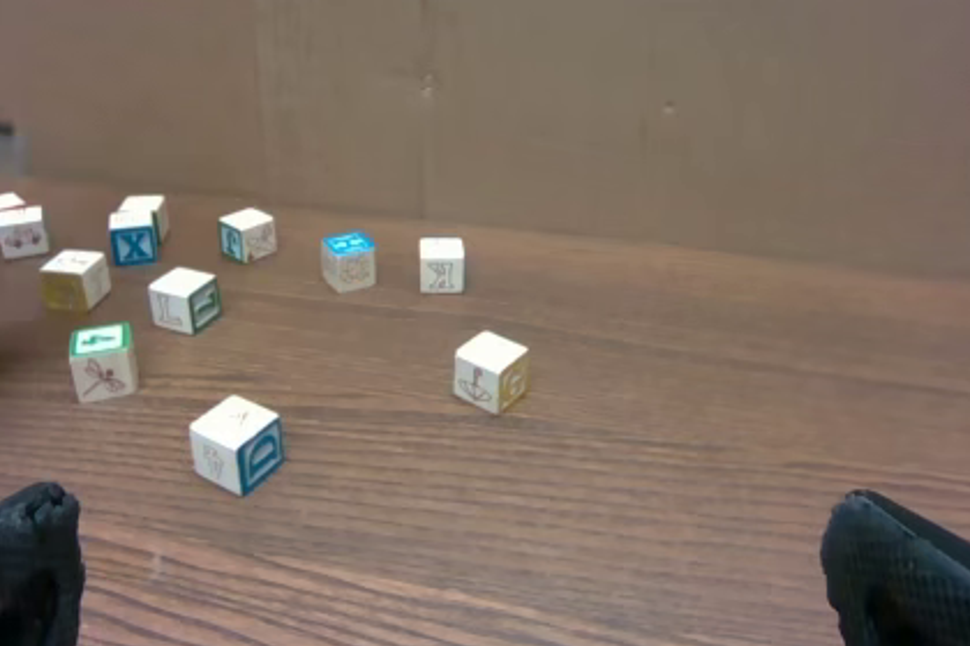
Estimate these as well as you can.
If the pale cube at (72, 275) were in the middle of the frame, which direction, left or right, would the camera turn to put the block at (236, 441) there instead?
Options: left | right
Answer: right
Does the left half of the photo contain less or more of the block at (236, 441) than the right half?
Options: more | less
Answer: more
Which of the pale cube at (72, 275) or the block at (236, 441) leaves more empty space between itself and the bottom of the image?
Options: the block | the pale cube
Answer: the pale cube
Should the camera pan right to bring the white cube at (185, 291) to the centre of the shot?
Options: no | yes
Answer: no
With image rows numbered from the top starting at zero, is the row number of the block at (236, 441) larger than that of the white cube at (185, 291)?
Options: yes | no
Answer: yes
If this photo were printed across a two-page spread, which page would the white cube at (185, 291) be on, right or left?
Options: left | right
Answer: left
